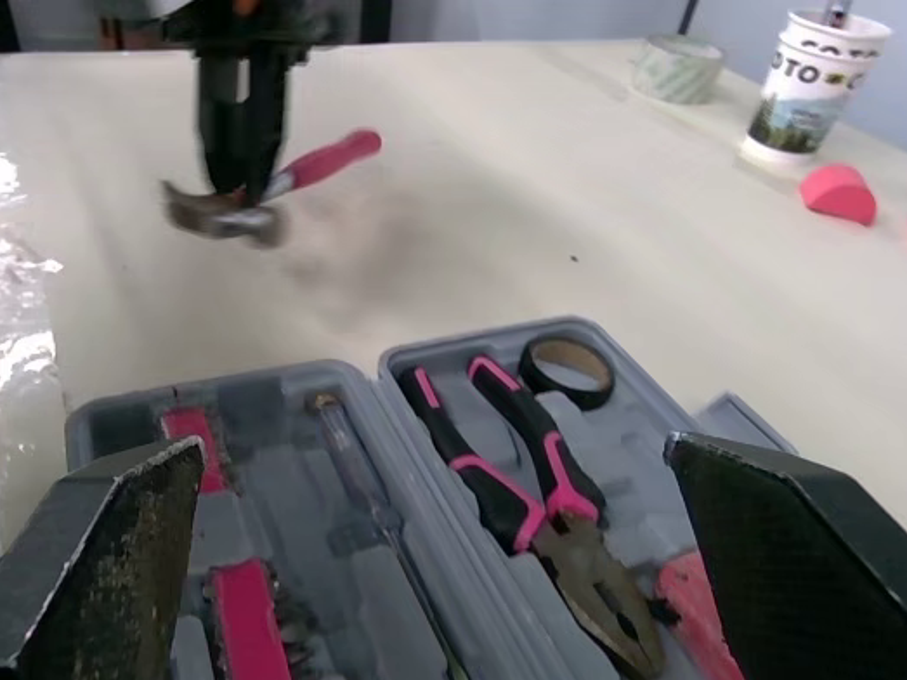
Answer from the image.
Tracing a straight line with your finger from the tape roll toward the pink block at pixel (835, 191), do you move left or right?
Right
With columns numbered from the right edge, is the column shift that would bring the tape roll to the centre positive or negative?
Positive
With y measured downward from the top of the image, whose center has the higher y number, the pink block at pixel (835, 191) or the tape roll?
The pink block
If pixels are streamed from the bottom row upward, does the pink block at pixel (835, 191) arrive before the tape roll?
Yes
